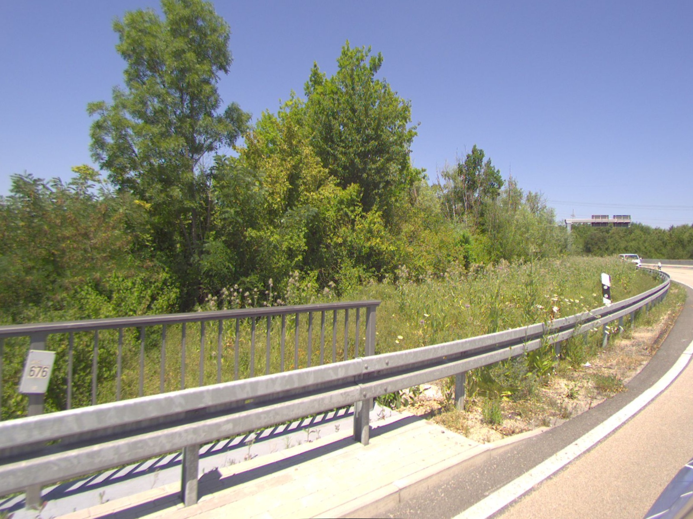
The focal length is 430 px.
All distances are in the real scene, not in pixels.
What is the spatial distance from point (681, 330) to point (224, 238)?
35.8ft

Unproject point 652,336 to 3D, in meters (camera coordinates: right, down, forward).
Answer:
(6.35, 1.55, 8.82)

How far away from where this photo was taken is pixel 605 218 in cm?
7317

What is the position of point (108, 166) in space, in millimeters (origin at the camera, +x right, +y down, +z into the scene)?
(-5214, -1963, 9487)

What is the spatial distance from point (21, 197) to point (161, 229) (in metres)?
4.03

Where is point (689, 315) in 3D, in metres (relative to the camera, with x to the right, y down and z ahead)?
(9.69, 1.51, 11.96)

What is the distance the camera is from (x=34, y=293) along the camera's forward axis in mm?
8508

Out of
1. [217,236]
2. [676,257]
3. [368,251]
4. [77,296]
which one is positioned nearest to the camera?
[77,296]

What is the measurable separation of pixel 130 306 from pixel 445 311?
6.12 meters

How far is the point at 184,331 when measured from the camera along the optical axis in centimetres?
947

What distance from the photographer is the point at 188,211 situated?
11.3 metres

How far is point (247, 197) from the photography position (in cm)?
1118

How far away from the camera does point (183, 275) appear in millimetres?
10808

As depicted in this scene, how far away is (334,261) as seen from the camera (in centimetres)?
1676

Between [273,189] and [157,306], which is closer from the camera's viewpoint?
[157,306]

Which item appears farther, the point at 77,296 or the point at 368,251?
the point at 368,251

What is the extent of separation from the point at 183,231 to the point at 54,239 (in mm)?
3520

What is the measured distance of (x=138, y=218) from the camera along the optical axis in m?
13.3

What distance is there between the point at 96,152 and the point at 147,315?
3712 mm

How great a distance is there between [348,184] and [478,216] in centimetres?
2865

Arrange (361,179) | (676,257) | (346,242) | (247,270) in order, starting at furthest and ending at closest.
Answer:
1. (676,257)
2. (361,179)
3. (346,242)
4. (247,270)

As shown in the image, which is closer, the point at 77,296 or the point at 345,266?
the point at 77,296

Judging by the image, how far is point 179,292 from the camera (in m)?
10.9
